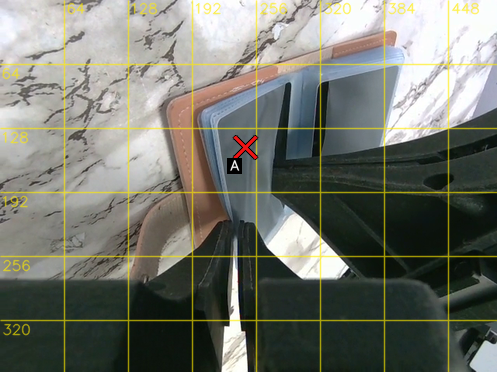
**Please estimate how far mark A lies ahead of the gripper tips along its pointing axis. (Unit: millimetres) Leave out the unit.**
25

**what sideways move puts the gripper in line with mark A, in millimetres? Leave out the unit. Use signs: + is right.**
4

